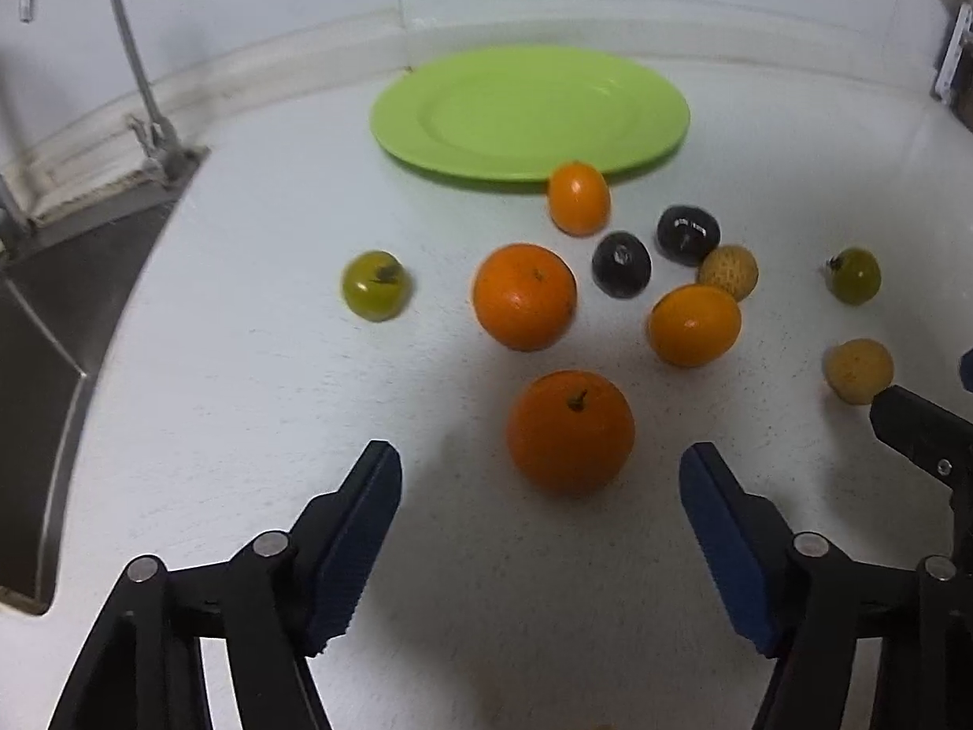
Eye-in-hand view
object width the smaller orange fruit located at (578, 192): 3 centimeters
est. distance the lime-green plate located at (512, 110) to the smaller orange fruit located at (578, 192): 14 centimeters
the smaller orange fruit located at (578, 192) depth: 22 centimeters
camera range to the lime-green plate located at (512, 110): 32 centimeters
